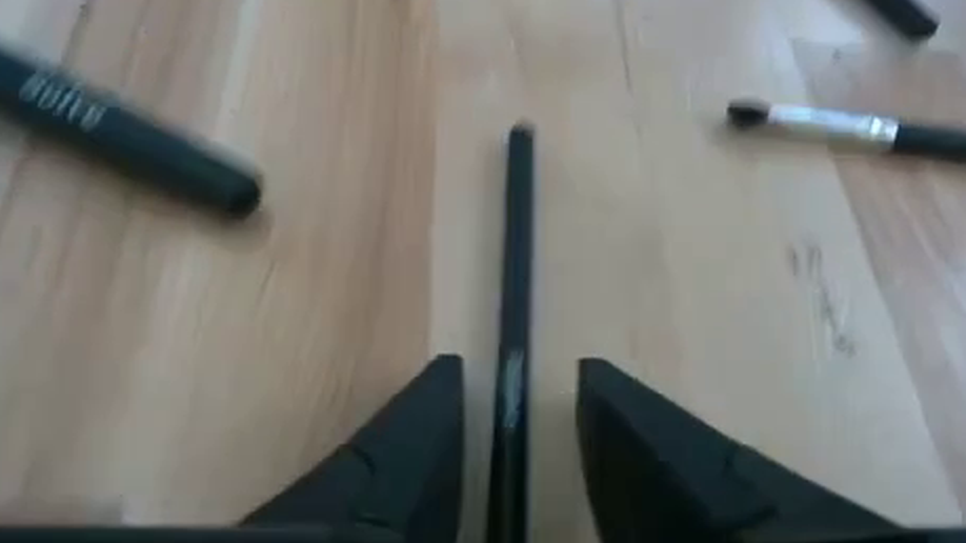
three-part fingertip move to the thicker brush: Left 7.4 cm / up 4.2 cm / forward 1.9 cm.
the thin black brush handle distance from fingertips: 2.3 cm.
